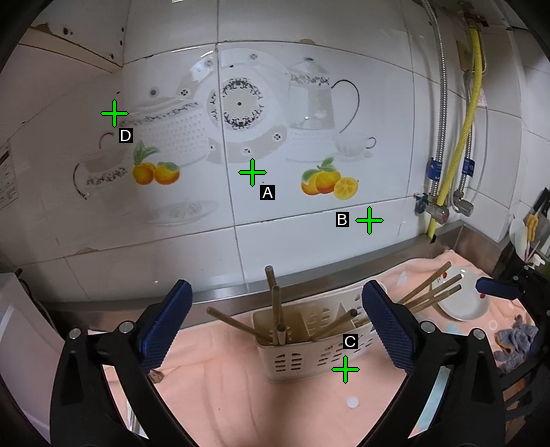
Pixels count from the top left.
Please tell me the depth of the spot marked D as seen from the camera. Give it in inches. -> ~7.0 inches
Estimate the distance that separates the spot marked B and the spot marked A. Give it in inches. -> ~9.0 inches
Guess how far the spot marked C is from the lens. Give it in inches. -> ~11.2 inches
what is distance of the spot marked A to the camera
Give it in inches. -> ~10.5 inches
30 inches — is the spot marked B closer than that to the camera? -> Yes
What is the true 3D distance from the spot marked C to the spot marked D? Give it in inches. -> ~20.2 inches
